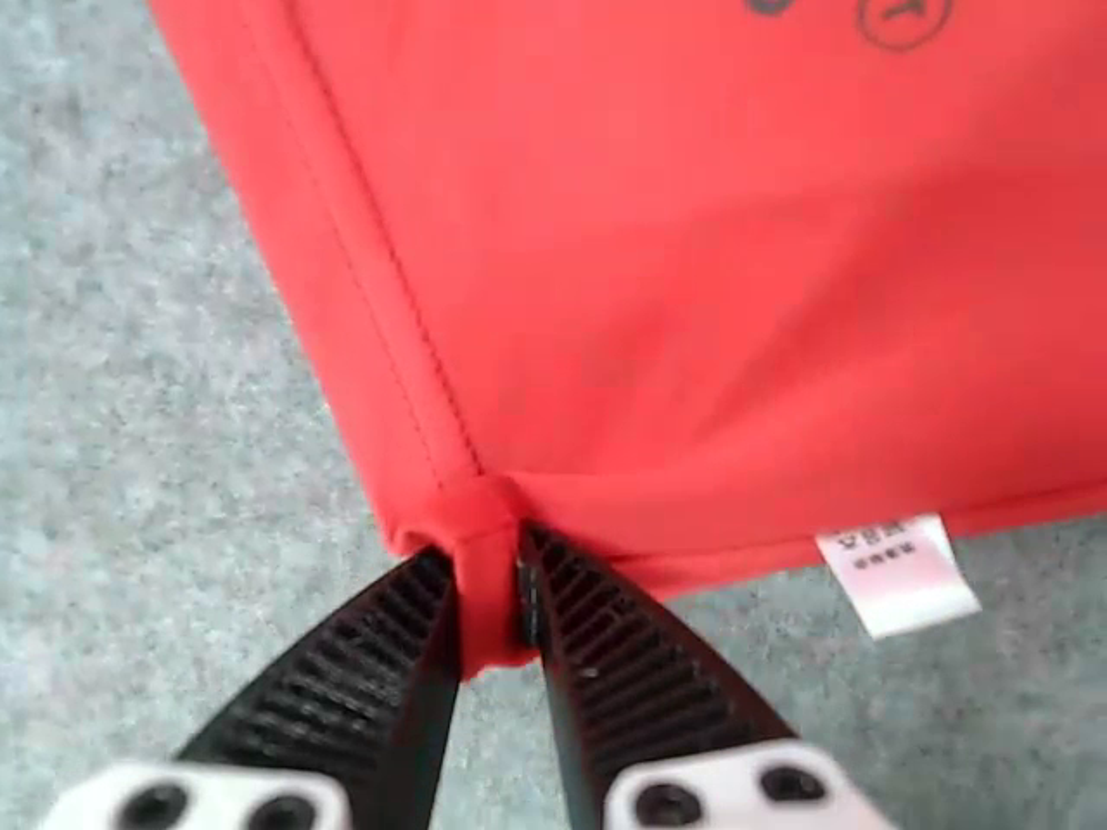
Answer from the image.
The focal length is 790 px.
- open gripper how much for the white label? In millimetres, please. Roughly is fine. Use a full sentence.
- The physical width of the white label comes out to 17 millimetres.
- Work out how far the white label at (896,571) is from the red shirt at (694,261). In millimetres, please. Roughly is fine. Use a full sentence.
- distance from the white label to the red shirt is roughly 57 millimetres
